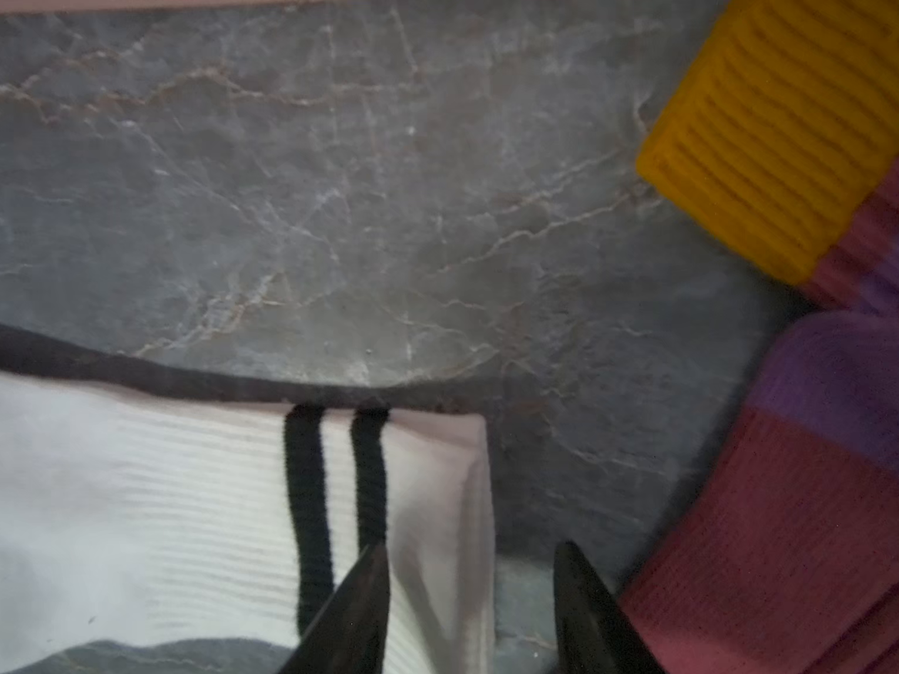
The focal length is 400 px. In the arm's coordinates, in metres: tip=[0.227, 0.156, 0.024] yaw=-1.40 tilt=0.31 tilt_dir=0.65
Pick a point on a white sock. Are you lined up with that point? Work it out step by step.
White sock: pixel (114, 510)
Where the gripper would land: (472, 551)
Gap right in the picture ≈ -0.109 m
Gap up in the picture ≈ -0.003 m
Picture right, in the arm's axes = (cos(yaw), sin(yaw)) = (cos(-1.40), sin(-1.40)) = (0.170, -0.985)
Picture up, in the arm's axes = (-sin(yaw), cos(yaw)) = (0.985, 0.170)
Move = gap right × picture right + gap up × picture up = -0.109 × (0.170, -0.985) + (-0.003) × (0.985, 0.170) = (-0.021, 0.107) m
New position = tip + move = (0.227, 0.156) + (-0.021, 0.107) = (0.206, 0.263) m
Length of the move = √((-0.021)² + 0.107²) = 0.109 m
Lined up (within 0.02 m)? 0.109 ≥ 0.02, so no
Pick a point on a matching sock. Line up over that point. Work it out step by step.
Matching sock: pixel (835, 583)
Where the gripper would land: (472, 551)
Gap right in the picture ≈ 0.083 m
Gap up in the picture ≈ 0.001 m
Picture right, in the arm's axes = (cos(yaw), sin(yaw)) = (cos(-1.40), sin(-1.40)) = (0.170, -0.985)
Picture up, in the arm's axes = (-sin(yaw), cos(yaw)) = (0.985, 0.170)
Move = gap right × picture right + gap up × picture up = 0.083 × (0.170, -0.985) + 0.001 × (0.985, 0.170) = (0.015, -0.082) m
New position = tip + move = (0.227, 0.156) + (0.015, -0.082) = (0.242, 0.074) m
Length of the move = √(0.015² + (-0.082)²) = 0.083 m
Lined up already (within 0.02 m)? 0.083 ≥ 0.02, so no
